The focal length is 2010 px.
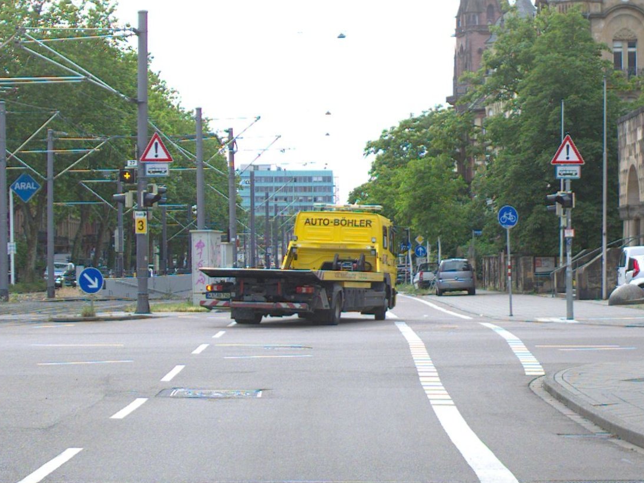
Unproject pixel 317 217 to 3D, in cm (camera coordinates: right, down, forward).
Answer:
(-12, -57, 4912)

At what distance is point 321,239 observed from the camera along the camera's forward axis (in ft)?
160

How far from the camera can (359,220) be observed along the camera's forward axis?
48.8m

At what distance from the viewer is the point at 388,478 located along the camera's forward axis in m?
13.8

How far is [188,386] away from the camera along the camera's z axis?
23.4m

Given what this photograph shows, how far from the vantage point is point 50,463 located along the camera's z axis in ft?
47.7

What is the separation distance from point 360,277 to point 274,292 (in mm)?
3364

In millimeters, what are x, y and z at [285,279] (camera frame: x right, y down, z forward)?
(-754, 781, 41760)

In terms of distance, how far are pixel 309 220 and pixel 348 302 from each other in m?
5.26

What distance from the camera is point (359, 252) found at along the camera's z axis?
48.8 meters

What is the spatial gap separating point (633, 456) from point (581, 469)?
122 centimetres

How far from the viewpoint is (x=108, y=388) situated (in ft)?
75.2

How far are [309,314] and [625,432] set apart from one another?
77.3 feet

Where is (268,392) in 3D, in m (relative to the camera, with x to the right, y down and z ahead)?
(-0.61, 1.70, 22.75)

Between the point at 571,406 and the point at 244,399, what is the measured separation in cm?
354

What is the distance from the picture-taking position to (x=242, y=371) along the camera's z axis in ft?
87.1

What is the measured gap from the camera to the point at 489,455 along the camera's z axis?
621 inches
